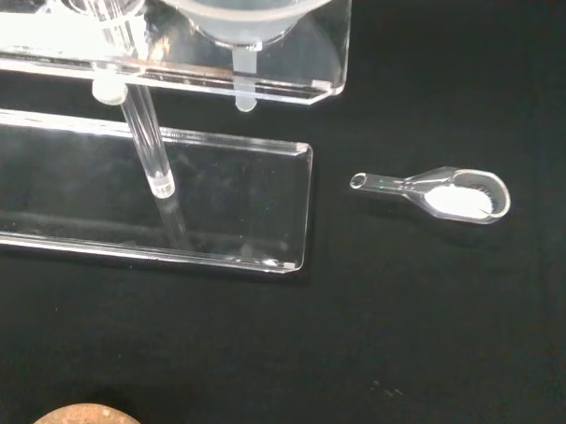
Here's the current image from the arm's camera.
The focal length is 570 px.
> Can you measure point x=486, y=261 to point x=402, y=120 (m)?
0.120 metres
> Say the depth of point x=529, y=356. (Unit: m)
0.358 metres
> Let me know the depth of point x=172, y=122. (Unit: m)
0.413 metres
